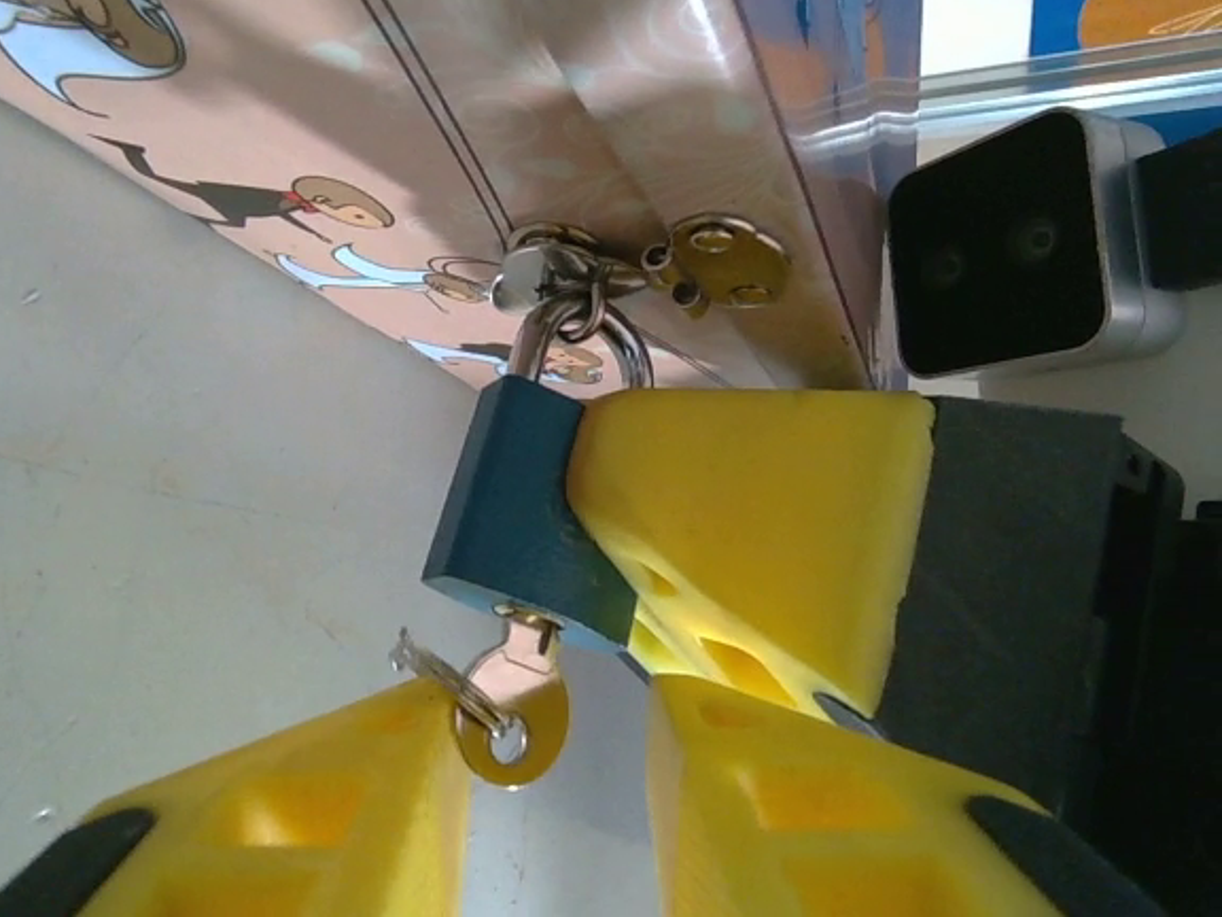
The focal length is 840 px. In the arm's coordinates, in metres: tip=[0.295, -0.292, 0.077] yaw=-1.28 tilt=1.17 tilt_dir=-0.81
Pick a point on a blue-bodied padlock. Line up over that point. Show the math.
Blue-bodied padlock: pixel (512, 514)
Spot straight below the gripper: (553, 716)
Gap right in the picture ≈ -0.005 m
Gap up in the picture ≈ 0.024 m
Picture right, in the arm's axes = (cos(yaw), sin(yaw)) = (cos(-1.28), sin(-1.28)) = (0.287, -0.958)
Picture up, in the arm's axes = (-sin(yaw), cos(yaw)) = (0.958, 0.287)
Move = gap right × picture right + gap up × picture up = -0.005 × (0.287, -0.958) + 0.024 × (0.958, 0.287) = (0.022, 0.012) m
New position = tip + move = (0.295, -0.292) + (0.022, 0.012) = (0.317, -0.280) m
Length of the move = √(0.022² + 0.012²) = 0.025 m
Lined up before moving (within 0.02 m)? 0.025 ≥ 0.02, so no
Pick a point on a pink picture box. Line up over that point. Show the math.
Pink picture box: pixel (565, 90)
Spot straight below the gripper: (553, 716)
Gap right in the picture ≈ -0.017 m
Gap up in the picture ≈ 0.064 m
Picture right, in the arm's axes = (cos(yaw), sin(yaw)) = (cos(-1.28), sin(-1.28)) = (0.287, -0.958)
Picture up, in the arm's axes = (-sin(yaw), cos(yaw)) = (0.958, 0.287)
Move = gap right × picture right + gap up × picture up = -0.017 × (0.287, -0.958) + 0.064 × (0.958, 0.287) = (0.056, 0.035) m
New position = tip + move = (0.295, -0.292) + (0.056, 0.035) = (0.351, -0.257) m
Length of the move = √(0.056² + 0.035²) = 0.066 m
Lined up before moving (within 0.02 m)? 0.066 ≥ 0.02, so no
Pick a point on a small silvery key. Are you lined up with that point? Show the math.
Small silvery key: pixel (497, 716)
Spot straight below the gripper: (553, 716)
Gap right in the picture ≈ -0.008 m
Gap up in the picture ≈ 0.002 m
Picture right, in the arm's axes = (cos(yaw), sin(yaw)) = (cos(-1.28), sin(-1.28)) = (0.287, -0.958)
Picture up, in the arm's axes = (-sin(yaw), cos(yaw)) = (0.958, 0.287)
Move = gap right × picture right + gap up × picture up = -0.008 × (0.287, -0.958) + 0.002 × (0.958, 0.287) = (0.000, 0.008) m
New position = tip + move = (0.295, -0.292) + (0.000, 0.008) = (0.295, -0.284) m
Length of the move = √(0.000² + 0.008²) = 0.008 m
Lined up (within 0.02 m)? 0.008 < 0.02, so yes
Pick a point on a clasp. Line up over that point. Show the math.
Clasp: pixel (713, 264)
Spot straight below the gripper: (553, 716)
Gap right in the picture ≈ 0.011 m
Gap up in the picture ≈ 0.052 m
Picture right, in the arm's axes = (cos(yaw), sin(yaw)) = (cos(-1.28), sin(-1.28)) = (0.287, -0.958)
Picture up, in the arm's axes = (-sin(yaw), cos(yaw)) = (0.958, 0.287)
Move = gap right × picture right + gap up × picture up = 0.011 × (0.287, -0.958) + 0.052 × (0.958, 0.287) = (0.053, 0.004) m
New position = tip + move = (0.295, -0.292) + (0.053, 0.004) = (0.348, -0.288) m
Length of the move = √(0.053² + 0.004²) = 0.053 m
Lined up before moving (within 0.02 m)? 0.053 ≥ 0.02, so no
